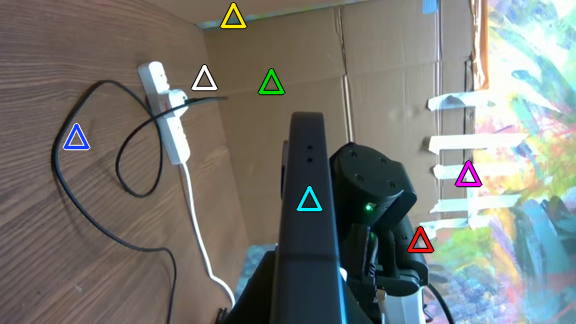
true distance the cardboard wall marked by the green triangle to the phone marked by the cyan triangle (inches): 37.6
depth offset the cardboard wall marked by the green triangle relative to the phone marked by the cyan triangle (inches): 35.8
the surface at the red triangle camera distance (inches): 45.8
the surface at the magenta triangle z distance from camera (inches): 42.2
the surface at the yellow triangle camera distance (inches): 33.8
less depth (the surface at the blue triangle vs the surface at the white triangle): surface at the blue triangle
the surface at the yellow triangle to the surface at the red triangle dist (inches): 41.7
